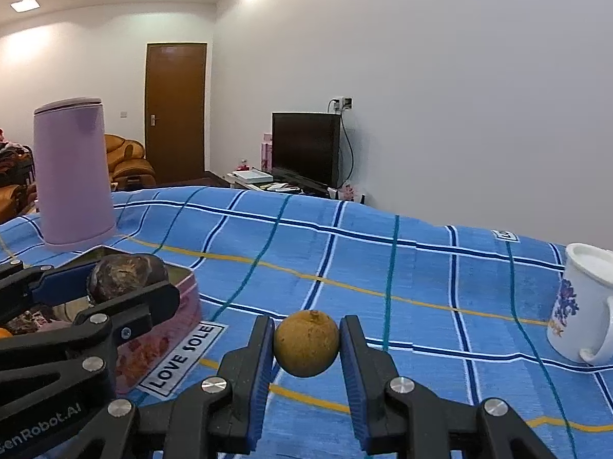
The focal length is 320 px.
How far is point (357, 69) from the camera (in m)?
1.634
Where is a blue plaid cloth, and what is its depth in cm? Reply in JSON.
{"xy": [273, 254], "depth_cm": 38.1}
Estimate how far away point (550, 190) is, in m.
0.893
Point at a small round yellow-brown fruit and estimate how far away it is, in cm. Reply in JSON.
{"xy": [307, 338], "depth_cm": 10.8}
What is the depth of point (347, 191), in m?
1.776
